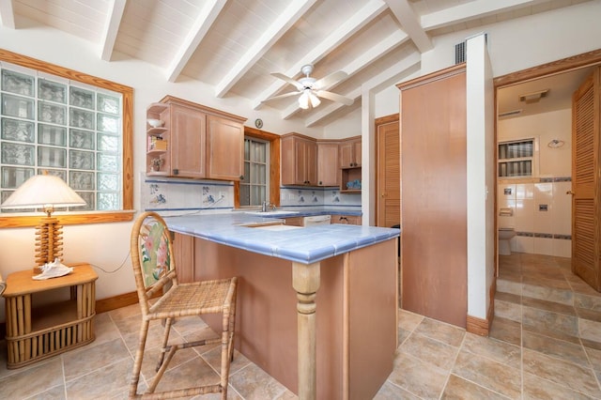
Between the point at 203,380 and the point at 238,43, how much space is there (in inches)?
120

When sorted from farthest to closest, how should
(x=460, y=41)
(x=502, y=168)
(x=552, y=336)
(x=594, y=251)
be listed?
(x=502, y=168) → (x=460, y=41) → (x=594, y=251) → (x=552, y=336)

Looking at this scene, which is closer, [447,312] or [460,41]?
[447,312]

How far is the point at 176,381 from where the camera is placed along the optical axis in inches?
58.4

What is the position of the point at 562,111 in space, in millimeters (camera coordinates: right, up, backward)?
(3957, 1338, -3650)

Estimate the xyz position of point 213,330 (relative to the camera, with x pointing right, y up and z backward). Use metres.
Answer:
(-0.73, -1.10, -2.05)

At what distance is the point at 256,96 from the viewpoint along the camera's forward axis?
3.67 meters

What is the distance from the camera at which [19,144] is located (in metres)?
2.06

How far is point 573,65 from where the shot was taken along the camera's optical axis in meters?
2.15

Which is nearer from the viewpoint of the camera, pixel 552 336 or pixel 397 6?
pixel 552 336

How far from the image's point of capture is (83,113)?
2.38m

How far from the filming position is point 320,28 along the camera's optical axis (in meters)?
2.67

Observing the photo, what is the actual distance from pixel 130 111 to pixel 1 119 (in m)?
0.91

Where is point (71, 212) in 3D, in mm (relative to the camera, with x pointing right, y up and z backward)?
(-2127, -118, -2252)

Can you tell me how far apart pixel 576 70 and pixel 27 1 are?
4839mm

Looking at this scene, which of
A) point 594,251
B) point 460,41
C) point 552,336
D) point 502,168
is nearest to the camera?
point 552,336

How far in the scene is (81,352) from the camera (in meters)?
1.77

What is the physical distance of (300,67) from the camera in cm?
313

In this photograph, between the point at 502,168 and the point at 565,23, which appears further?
the point at 502,168

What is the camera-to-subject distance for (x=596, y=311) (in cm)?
196

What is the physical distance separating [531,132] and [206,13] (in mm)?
4959

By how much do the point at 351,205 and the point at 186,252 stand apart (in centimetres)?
340

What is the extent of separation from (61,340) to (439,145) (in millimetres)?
3391
